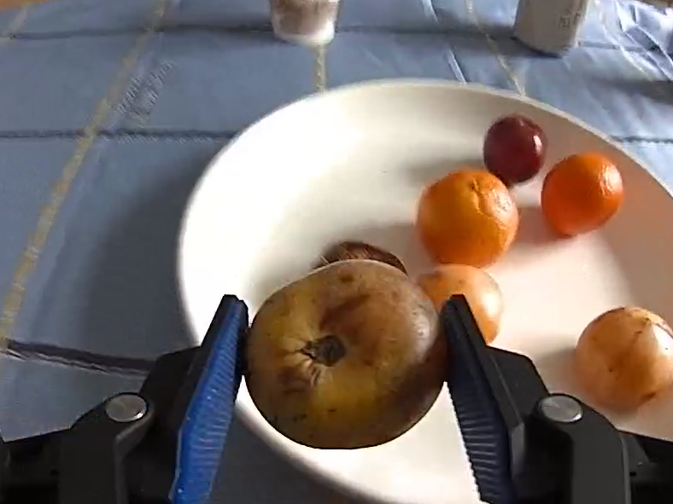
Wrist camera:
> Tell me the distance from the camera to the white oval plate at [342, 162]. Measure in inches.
11.6 inches
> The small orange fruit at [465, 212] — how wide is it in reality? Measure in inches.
1.8 inches
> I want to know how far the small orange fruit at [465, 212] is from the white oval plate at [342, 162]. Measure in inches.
3.6 inches
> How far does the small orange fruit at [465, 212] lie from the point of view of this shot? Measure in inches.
8.8 inches
